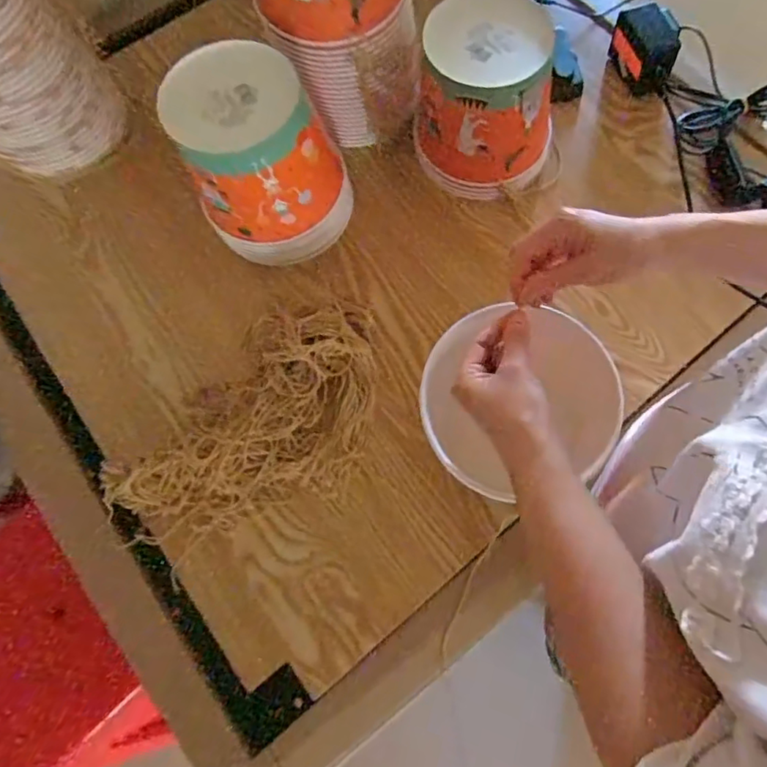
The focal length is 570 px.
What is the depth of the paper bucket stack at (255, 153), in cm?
60.1
